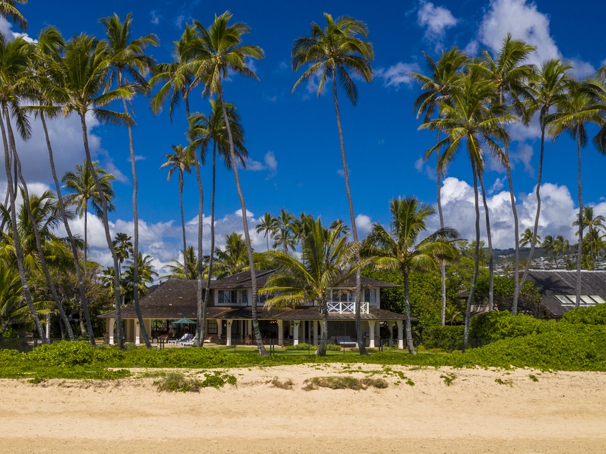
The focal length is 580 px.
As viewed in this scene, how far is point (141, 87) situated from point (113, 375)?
1771 cm

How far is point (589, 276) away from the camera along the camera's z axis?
4718 cm

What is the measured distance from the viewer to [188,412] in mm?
12873

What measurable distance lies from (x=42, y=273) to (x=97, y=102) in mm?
14229

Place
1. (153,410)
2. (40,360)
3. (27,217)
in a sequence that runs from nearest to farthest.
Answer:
(153,410) → (40,360) → (27,217)

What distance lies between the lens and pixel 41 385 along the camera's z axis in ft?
46.9

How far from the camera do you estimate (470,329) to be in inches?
1208

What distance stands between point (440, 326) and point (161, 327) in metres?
24.1

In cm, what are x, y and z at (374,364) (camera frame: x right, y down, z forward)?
(237, 468, 1990)

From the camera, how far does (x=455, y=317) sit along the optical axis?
38792 mm

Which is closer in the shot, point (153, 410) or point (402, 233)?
point (153, 410)

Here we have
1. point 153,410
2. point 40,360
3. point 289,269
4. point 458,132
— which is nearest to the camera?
point 153,410

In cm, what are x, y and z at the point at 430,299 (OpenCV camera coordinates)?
(823, 479, 3910)

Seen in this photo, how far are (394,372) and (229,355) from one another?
742 cm

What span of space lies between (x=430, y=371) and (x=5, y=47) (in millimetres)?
20737

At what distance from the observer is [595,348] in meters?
20.8

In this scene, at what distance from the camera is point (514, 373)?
1800cm

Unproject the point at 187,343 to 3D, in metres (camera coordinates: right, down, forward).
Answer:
(-7.17, 7.19, 35.20)

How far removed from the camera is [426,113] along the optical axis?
36.6m

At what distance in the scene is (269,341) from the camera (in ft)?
125

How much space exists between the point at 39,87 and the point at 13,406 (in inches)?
628

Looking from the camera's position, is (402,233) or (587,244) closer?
(402,233)

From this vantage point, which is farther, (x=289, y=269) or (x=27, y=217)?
(x=27, y=217)
